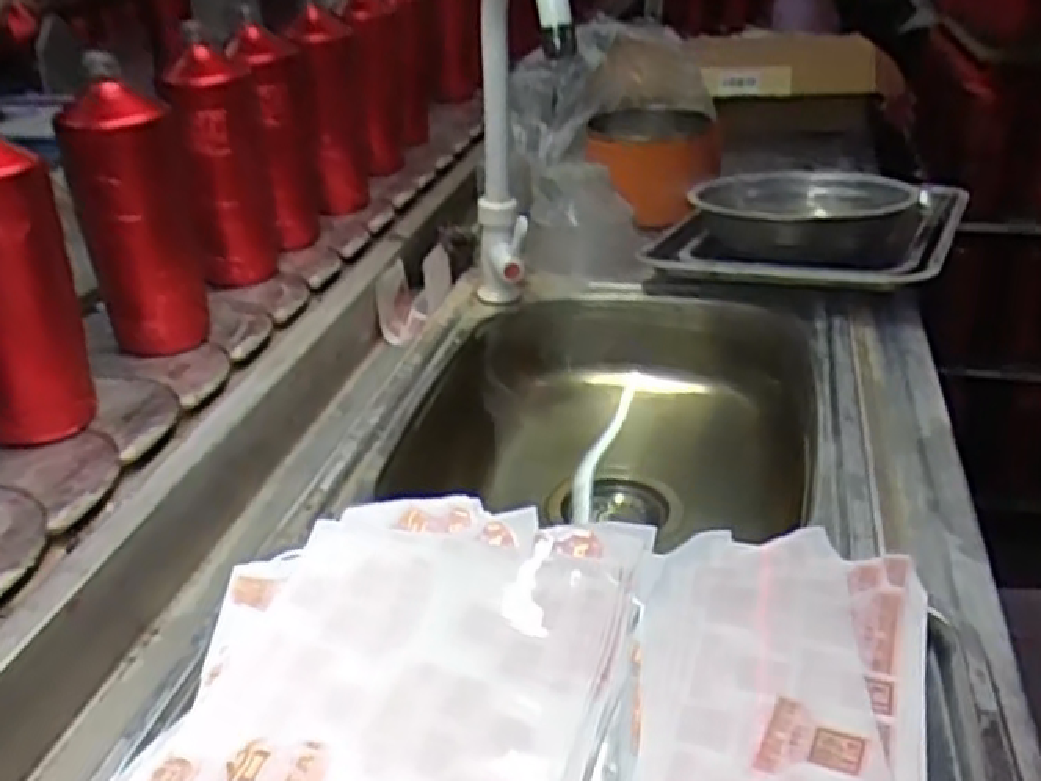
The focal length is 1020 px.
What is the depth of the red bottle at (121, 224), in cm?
78.1
